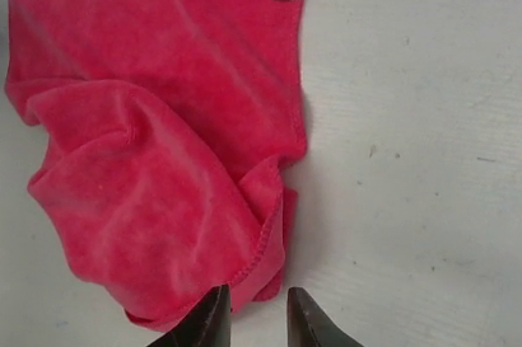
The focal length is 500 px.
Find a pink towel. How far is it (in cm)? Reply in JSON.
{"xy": [154, 68], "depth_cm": 36.4}
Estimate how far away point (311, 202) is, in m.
0.318
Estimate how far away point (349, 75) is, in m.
0.303
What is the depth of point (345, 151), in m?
0.306
